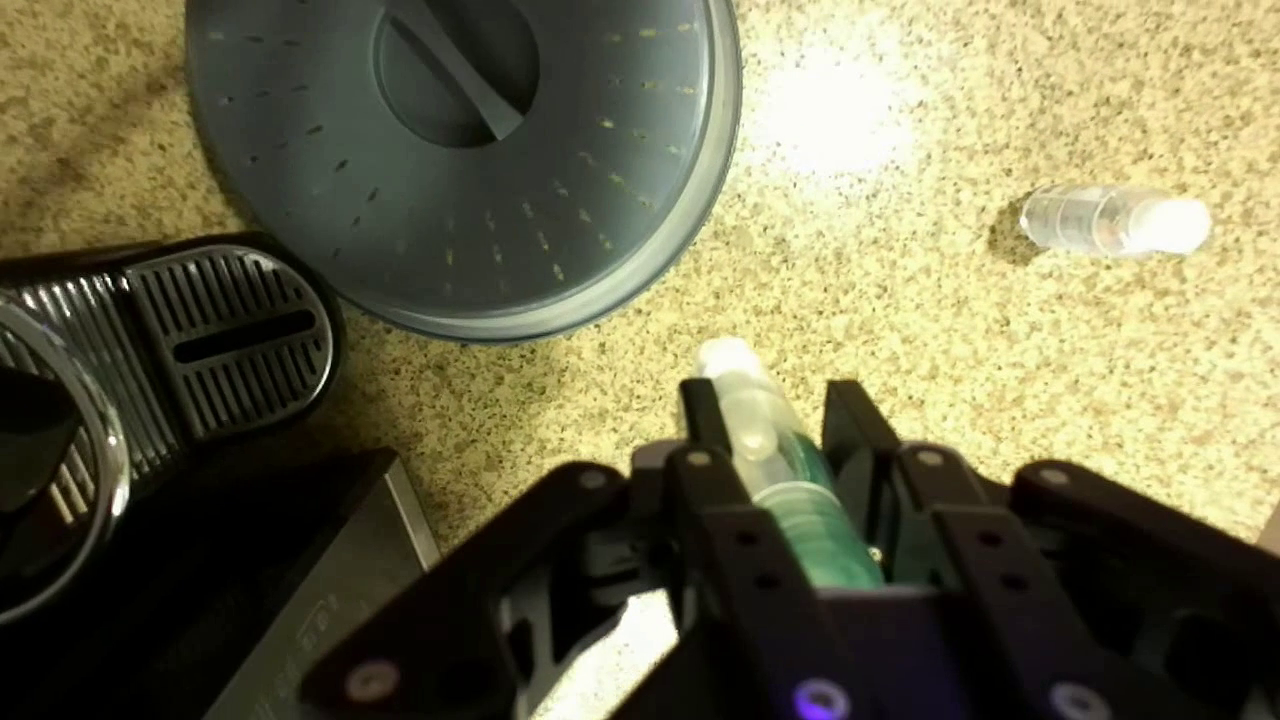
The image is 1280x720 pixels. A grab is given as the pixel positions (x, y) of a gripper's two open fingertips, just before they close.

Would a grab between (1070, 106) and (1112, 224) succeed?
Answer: No

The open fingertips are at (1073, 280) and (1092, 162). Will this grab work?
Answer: No

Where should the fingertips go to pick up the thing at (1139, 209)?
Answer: [[1118, 278], [1140, 164]]

